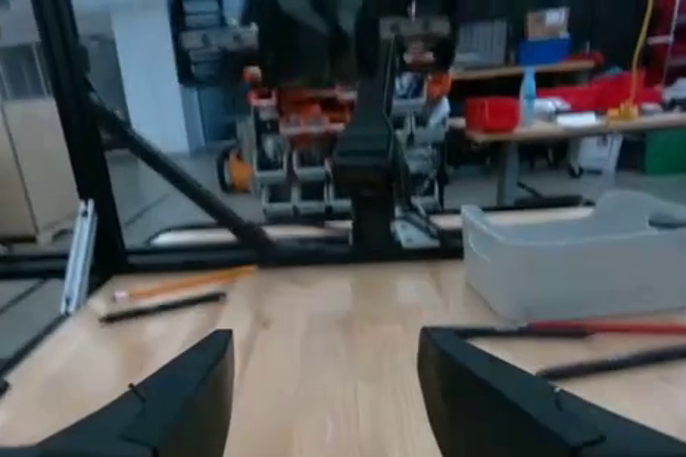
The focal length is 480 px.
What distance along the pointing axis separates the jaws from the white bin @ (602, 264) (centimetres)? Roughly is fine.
Still 29 centimetres.
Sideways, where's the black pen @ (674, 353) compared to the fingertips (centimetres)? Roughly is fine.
30 centimetres right.
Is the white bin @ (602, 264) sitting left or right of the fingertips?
Right.
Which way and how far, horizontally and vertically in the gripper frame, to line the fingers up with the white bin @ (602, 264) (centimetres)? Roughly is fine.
Move 27 centimetres right and 9 centimetres down.
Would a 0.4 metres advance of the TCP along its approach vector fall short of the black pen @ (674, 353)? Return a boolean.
false
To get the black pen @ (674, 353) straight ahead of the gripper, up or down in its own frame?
You'd move down.
